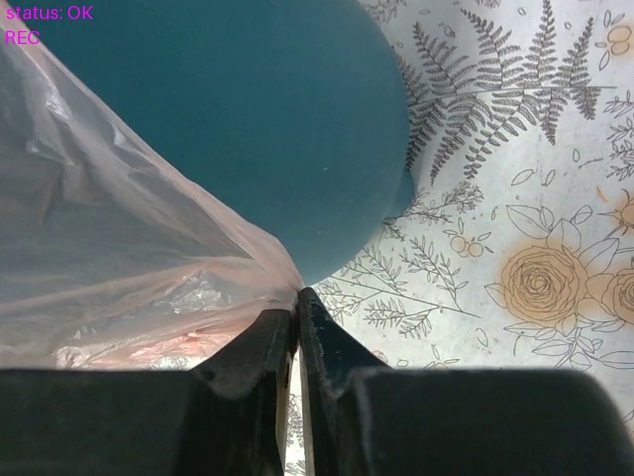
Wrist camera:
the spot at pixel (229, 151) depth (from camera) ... 0.157 meters
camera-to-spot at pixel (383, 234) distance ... 0.286 meters
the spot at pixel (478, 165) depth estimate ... 0.248 meters
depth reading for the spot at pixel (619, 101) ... 0.207 meters
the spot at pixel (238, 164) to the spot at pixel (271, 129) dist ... 0.019 meters
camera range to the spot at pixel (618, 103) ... 0.207 meters
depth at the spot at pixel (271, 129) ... 0.164 meters
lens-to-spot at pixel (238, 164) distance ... 0.160 meters
